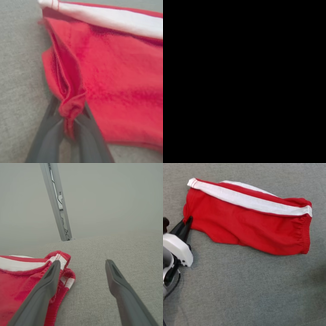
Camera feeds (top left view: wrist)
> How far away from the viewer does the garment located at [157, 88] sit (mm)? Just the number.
114
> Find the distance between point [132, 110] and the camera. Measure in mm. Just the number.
108
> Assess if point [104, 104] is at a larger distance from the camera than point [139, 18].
No
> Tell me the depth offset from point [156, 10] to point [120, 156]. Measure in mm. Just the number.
-162
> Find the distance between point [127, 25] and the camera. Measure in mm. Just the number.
146
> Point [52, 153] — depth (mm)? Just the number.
64
